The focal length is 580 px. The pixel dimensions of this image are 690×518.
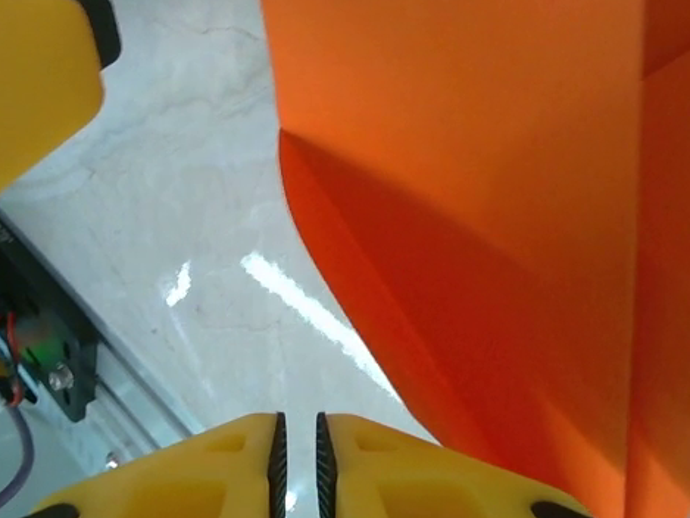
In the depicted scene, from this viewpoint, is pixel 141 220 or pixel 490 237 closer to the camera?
pixel 490 237

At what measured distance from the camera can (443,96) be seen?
11.3cm

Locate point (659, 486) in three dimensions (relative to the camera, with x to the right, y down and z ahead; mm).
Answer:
(58, 42, 115)

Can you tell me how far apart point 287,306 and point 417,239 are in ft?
0.184

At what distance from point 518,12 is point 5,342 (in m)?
0.324

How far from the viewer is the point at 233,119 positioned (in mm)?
157

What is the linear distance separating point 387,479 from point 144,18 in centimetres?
15.3

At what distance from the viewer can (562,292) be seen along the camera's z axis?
0.367 ft

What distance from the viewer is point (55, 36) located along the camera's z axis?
67 millimetres

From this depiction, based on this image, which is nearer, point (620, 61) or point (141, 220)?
point (620, 61)

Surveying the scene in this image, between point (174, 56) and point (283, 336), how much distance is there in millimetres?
90

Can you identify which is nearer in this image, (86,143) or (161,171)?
(161,171)

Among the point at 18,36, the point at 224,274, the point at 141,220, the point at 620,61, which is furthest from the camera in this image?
the point at 141,220

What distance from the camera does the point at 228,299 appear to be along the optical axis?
187mm

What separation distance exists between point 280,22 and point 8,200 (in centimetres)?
22.0

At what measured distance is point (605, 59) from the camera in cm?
9.5

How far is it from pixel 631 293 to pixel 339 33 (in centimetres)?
7.7

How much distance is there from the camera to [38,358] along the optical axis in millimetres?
300

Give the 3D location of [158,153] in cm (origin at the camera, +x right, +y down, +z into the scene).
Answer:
(-6.2, -3.5, 18.5)

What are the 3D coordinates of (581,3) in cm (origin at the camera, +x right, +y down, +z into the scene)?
(3.8, -4.1, 9.3)

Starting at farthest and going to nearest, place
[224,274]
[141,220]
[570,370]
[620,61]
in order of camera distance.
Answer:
[141,220]
[224,274]
[570,370]
[620,61]

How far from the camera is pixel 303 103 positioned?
0.137 metres

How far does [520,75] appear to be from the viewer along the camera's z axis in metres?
0.103
